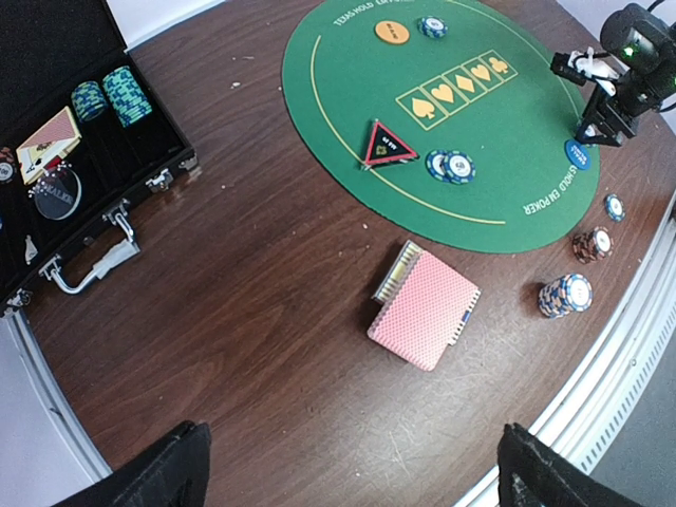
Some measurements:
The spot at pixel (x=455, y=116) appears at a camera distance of 0.409 m.
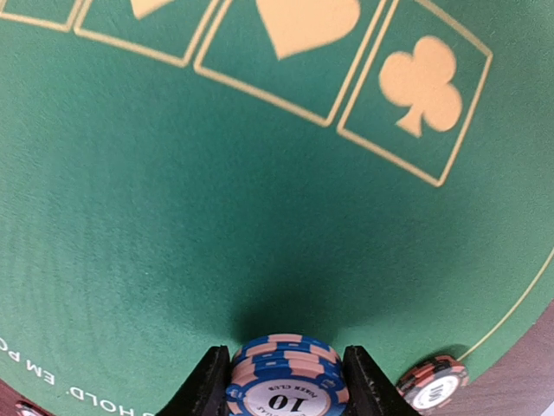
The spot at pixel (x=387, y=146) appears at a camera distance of 0.087 m.
